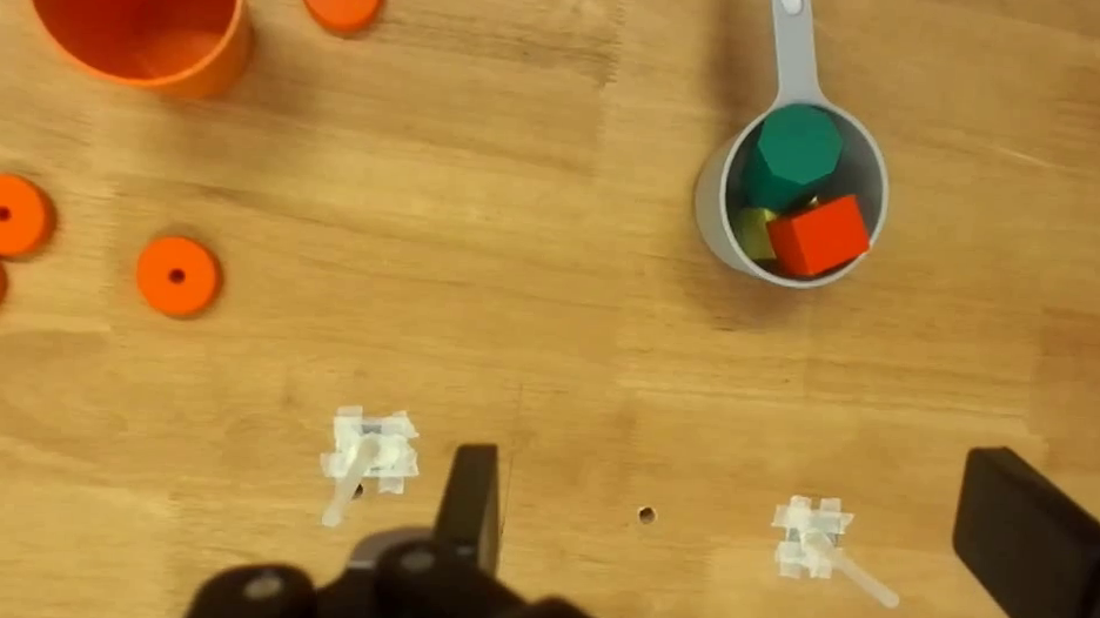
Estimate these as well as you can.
**Question:** Which way, left or right, should the robot turn its wrist to bring the orange-red block at (x=820, y=237) to the middle of the picture?
**Answer:** Right

**Question:** Would shoving the green block at (x=799, y=143) rightward bring it closer to the middle of the picture?
**Answer:** No

**Question:** Does a leftward nudge carry the handle at (x=799, y=87) toward the centre or away from the centre of the image?
**Answer:** Toward the centre

